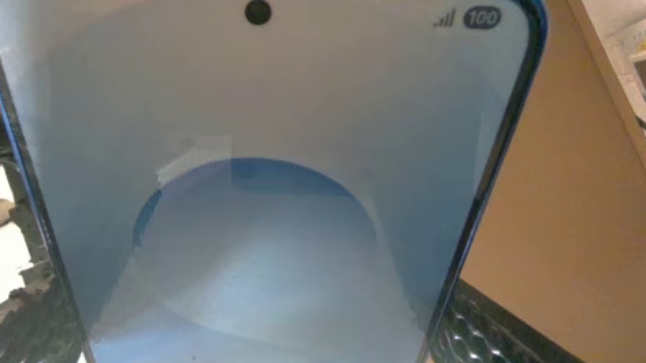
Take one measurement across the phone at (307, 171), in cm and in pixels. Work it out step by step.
Physical span ≈ 7.8 cm
Endpoints: (22, 171), (496, 171)
Span in pixels = 496 − 22 = 474 px
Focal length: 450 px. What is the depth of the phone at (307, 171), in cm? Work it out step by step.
Depth = focal length × physical span / span in pixels = 450 × 7.8 / 474 = 7.4 cm
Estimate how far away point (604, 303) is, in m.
0.79
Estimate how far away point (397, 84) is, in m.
0.07
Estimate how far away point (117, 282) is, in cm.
8.4
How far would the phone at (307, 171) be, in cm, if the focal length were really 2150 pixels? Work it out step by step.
Depth = focal length × physical span / span in pixels = 2150 × 7.8 / 474 = 35.4 cm
